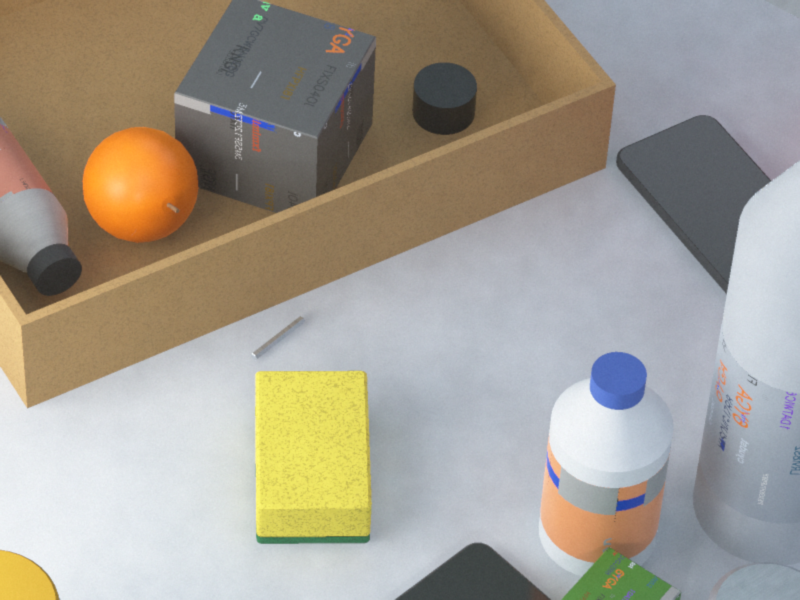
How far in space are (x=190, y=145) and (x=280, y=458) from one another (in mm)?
243

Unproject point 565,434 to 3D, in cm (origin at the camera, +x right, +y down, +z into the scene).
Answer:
(9.0, 7.3, 184.0)

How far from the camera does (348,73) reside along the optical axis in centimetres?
204.2

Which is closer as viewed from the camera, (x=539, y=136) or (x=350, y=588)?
(x=350, y=588)

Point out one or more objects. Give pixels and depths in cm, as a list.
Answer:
- sponge (312, 457): 191.0 cm

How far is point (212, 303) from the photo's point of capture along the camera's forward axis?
1.994 meters

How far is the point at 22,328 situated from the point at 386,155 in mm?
300

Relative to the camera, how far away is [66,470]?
1943 millimetres

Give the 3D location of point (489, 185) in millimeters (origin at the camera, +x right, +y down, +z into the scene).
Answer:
(54, -70, 2058)

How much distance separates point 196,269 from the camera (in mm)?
1963

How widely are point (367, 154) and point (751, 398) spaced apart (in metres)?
0.384

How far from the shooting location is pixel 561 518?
1881 millimetres

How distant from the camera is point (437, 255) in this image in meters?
2.059

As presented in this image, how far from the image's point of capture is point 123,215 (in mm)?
2010

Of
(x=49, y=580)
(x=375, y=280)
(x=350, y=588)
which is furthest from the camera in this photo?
(x=375, y=280)

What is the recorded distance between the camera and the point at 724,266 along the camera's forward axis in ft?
6.729

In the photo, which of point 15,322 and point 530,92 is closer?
point 15,322

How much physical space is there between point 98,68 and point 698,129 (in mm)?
381
